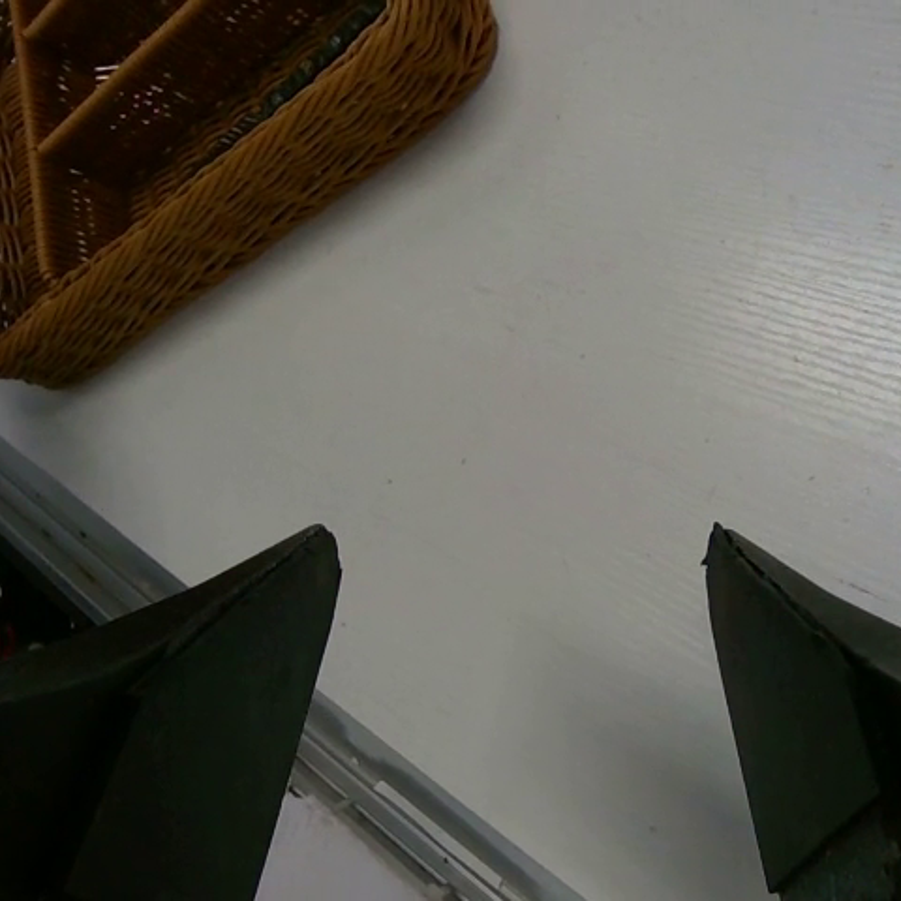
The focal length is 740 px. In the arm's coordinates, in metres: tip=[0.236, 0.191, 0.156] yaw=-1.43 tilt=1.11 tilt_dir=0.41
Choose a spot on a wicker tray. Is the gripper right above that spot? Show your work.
Wicker tray: pixel (145, 141)
Spot straight below the gripper: (716, 558)
Gap right in the image ~ -0.323 m
Gap up in the image ~ 0.245 m
Image right, in the arm's axes = (cos(yaw), sin(yaw)) = (cos(-1.43), sin(-1.43)) = (0.140, -0.990)
Image up, in the arm's axes = (-sin(yaw), cos(yaw)) = (0.990, 0.140)
Move = gap right * image right + gap up * image up = -0.323 * (0.140, -0.990) + 0.245 * (0.990, 0.140) = (0.197, 0.354) m
Target = tip + move = (0.236, 0.191) + (0.197, 0.354) = (0.433, 0.545) m
Length of the move = sqrt(0.197**2 + 0.354**2) = 0.405 m
Lined up (within 0.02 m)? 0.405 >= 0.02, so no
